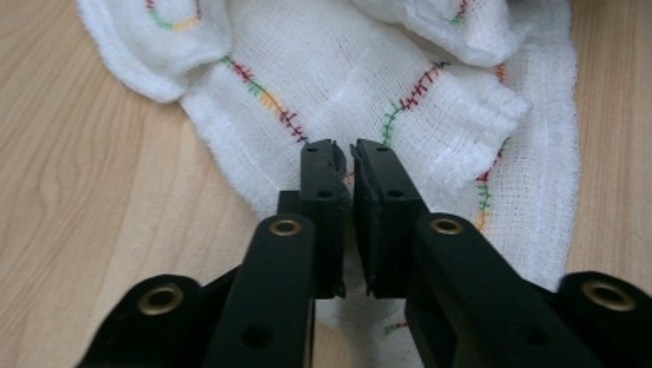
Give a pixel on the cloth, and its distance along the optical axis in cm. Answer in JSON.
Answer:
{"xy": [366, 62], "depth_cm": 13.1}

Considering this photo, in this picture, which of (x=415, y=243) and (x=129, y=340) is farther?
(x=415, y=243)

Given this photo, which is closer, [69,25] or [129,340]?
[129,340]

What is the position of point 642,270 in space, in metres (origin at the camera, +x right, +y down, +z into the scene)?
(0.094, 0.026, 0.109)

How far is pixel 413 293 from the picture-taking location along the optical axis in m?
0.079

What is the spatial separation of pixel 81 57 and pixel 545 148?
0.641 ft

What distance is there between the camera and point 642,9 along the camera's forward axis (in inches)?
5.76

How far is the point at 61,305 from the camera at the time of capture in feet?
0.389

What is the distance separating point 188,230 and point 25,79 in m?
0.112

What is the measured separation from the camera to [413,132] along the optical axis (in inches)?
4.61

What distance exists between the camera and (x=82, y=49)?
163 millimetres

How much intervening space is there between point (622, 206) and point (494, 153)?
4.8cm

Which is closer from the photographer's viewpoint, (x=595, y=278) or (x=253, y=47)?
(x=595, y=278)

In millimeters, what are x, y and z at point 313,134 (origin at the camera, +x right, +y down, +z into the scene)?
(-4, -17, 122)

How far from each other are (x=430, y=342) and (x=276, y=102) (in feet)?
0.305

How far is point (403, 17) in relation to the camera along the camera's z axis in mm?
118

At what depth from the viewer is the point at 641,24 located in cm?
14.4

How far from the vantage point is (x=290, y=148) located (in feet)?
0.397
